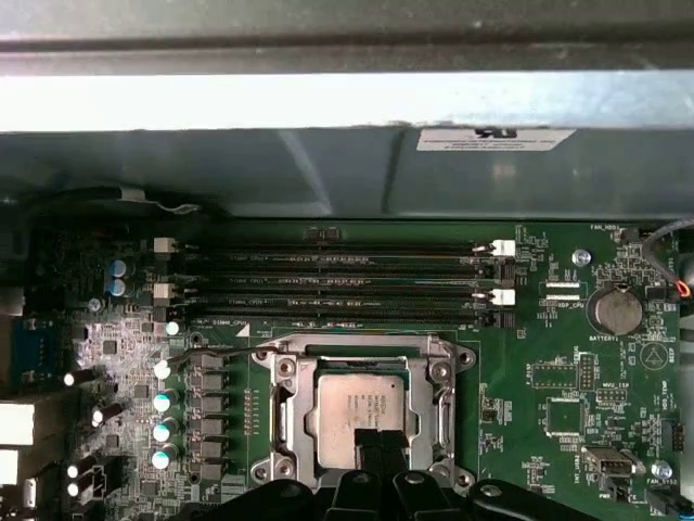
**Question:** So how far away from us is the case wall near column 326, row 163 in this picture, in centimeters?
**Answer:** 10.9 centimeters

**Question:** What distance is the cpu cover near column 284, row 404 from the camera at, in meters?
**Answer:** 0.194 meters

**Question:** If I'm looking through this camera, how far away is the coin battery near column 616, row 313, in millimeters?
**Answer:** 188 millimeters

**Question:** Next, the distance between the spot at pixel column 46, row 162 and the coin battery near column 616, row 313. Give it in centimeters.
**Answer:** 22.4 centimeters

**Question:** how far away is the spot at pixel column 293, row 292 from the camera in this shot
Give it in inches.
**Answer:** 7.9 inches

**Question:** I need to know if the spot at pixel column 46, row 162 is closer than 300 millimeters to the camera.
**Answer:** yep

